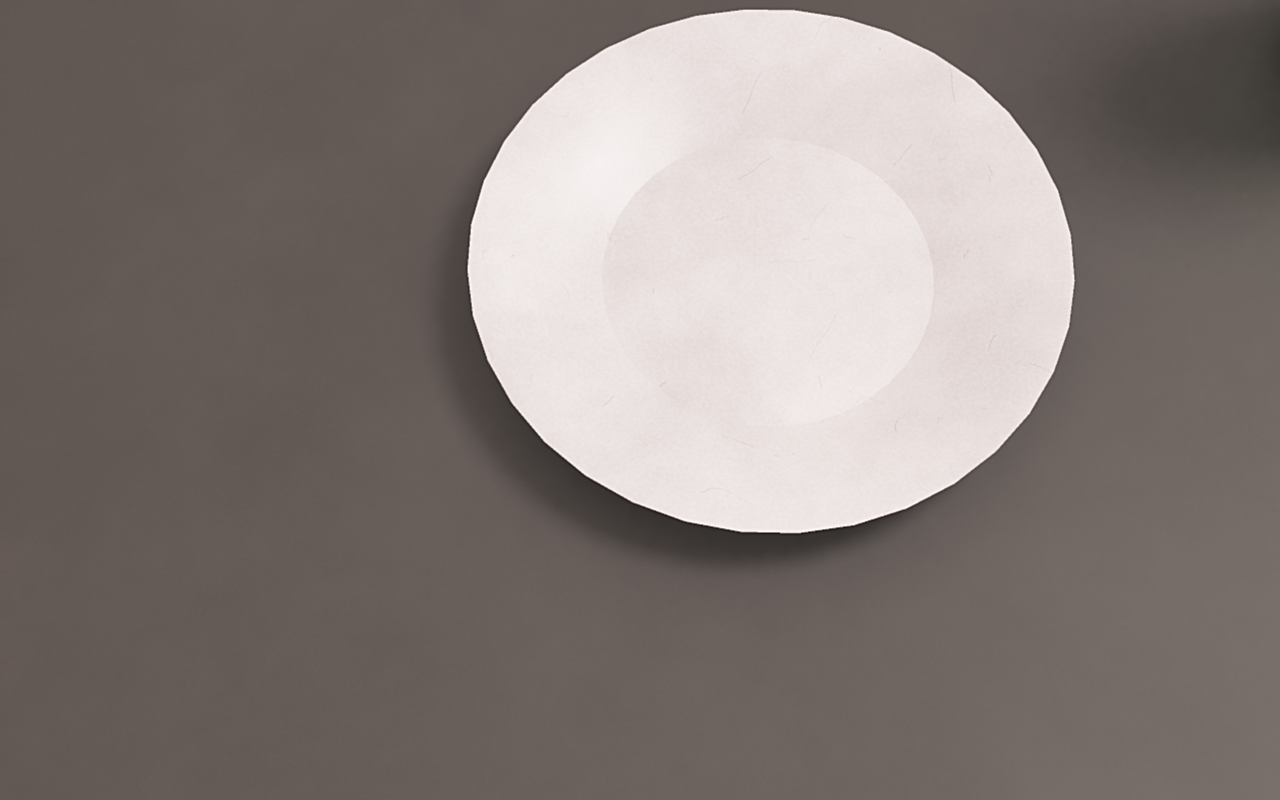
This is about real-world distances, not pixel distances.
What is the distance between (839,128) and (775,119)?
1.8 cm

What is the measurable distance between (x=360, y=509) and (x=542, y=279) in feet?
0.256

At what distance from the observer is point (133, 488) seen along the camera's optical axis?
47.6 centimetres

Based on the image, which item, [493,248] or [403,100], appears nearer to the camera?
[493,248]

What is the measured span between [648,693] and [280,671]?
0.301 ft

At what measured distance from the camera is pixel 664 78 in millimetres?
514

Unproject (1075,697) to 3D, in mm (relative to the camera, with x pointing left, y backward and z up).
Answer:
(-107, -447, -73)

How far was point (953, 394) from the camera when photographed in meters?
0.471

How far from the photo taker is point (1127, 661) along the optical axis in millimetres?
450

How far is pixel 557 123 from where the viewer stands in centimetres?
50.6

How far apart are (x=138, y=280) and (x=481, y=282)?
99 millimetres

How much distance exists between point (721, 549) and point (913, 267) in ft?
0.317

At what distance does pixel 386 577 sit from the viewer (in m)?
0.464

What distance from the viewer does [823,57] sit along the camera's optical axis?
0.515 m

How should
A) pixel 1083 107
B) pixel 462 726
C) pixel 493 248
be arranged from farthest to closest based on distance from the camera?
pixel 1083 107 → pixel 493 248 → pixel 462 726

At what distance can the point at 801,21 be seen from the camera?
517mm

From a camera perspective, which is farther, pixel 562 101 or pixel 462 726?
pixel 562 101

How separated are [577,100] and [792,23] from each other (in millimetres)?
66

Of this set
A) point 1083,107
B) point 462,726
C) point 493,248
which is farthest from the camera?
point 1083,107

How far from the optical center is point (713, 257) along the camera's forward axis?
499mm

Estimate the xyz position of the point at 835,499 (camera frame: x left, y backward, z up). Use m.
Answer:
(-0.049, -0.454, -0.025)

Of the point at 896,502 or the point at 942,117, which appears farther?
the point at 942,117

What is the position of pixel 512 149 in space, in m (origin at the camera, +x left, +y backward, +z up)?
(0.035, -0.500, 0.069)
